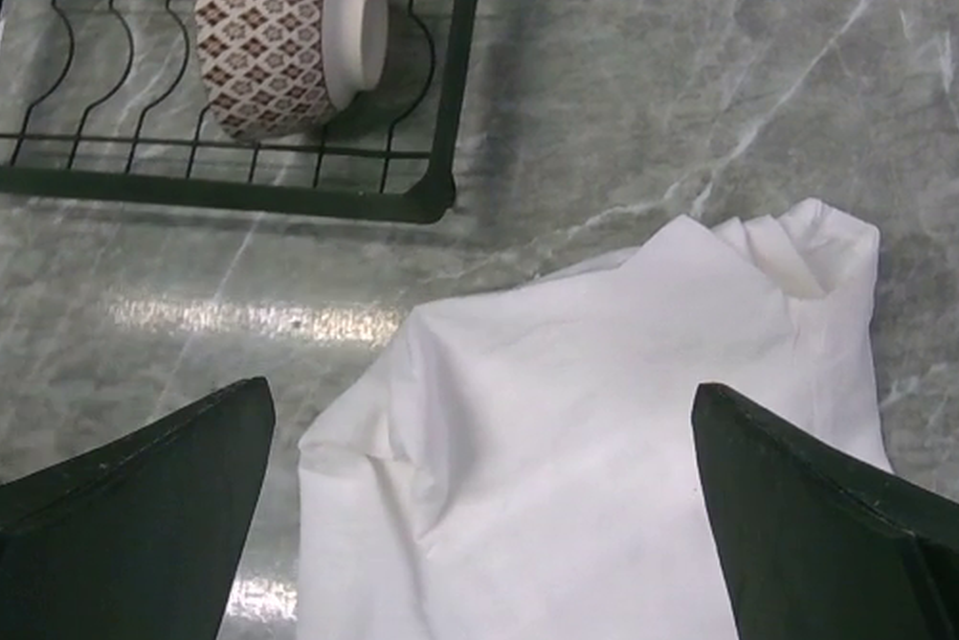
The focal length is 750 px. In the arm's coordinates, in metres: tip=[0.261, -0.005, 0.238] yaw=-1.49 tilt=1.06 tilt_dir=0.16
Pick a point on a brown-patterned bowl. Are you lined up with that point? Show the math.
Brown-patterned bowl: at (291, 16)
Spot straight below the gripper: (562, 426)
Offset right in the image ≈ -0.104 m
Offset up in the image ≈ 0.166 m
Image right, in the arm's axes = (cos(yaw), sin(yaw)) = (cos(-1.49), sin(-1.49)) = (0.081, -0.997)
Image up, in the arm's axes = (-sin(yaw), cos(yaw)) = (0.997, 0.081)
Move = offset right × image right + offset up × image up = -0.104 × (0.081, -0.997) + 0.166 × (0.997, 0.081) = (0.157, 0.117) m
Target = tip + move = (0.261, -0.005) + (0.157, 0.117) = (0.418, 0.112) m
Distance to move = √(0.157² + 0.117²) = 0.196 m
Lined up (within 0.02 m)? 0.196 ≥ 0.02, so no
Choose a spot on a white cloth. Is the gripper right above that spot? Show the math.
White cloth: at (513, 596)
Spot straight below the gripper: (562, 426)
Offset right in the image ≈ -0.024 m
Offset up in the image ≈ -0.079 m
Image right, in the arm's axes = (cos(yaw), sin(yaw)) = (cos(-1.49), sin(-1.49)) = (0.081, -0.997)
Image up, in the arm's axes = (-sin(yaw), cos(yaw)) = (0.997, 0.081)
Move = offset right × image right + offset up × image up = -0.024 × (0.081, -0.997) + (-0.079) × (0.997, 0.081) = (-0.081, 0.018) m
Target = tip + move = (0.261, -0.005) + (-0.081, 0.018) = (0.180, 0.013) m
Distance to move = √((-0.081)² + 0.018²) = 0.083 m
Lined up (within 0.02 m)? 0.083 ≥ 0.02, so no
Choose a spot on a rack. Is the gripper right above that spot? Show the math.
Rack: at (41, 77)
Spot straight below the gripper: (562, 426)
Offset right in the image ≈ -0.309 m
Offset up in the image ≈ 0.205 m
Image right, in the arm's axes = (cos(yaw), sin(yaw)) = (cos(-1.49), sin(-1.49)) = (0.081, -0.997)
Image up, in the arm's axes = (-sin(yaw), cos(yaw)) = (0.997, 0.081)
Move = offset right × image right + offset up × image up = -0.309 × (0.081, -0.997) + 0.205 × (0.997, 0.081) = (0.179, 0.325) m
Target = tip + move = (0.261, -0.005) + (0.179, 0.325) = (0.440, 0.320) m
Distance to move = √(0.179² + 0.325²) = 0.371 m
Lined up (within 0.02 m)? 0.371 ≥ 0.02, so no
